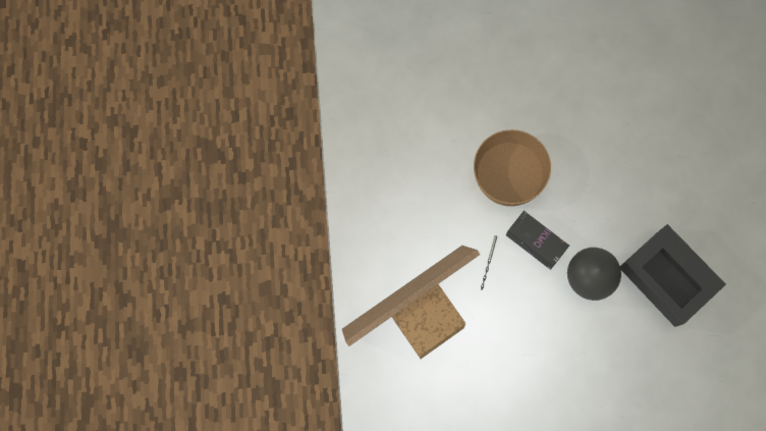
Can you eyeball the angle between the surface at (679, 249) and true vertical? 90 degrees.
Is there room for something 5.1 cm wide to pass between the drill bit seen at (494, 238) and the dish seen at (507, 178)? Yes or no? No.
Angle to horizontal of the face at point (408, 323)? 0 degrees.
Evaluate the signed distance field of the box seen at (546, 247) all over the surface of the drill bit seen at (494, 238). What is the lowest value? 0.9 cm.
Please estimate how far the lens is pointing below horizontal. 76 degrees.
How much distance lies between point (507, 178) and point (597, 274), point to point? 15.5 cm.
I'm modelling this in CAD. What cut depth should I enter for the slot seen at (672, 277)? 1.7 cm.
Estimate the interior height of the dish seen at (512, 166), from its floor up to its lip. 2.9 cm.
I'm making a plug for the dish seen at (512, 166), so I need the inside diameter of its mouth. 8.3 cm.
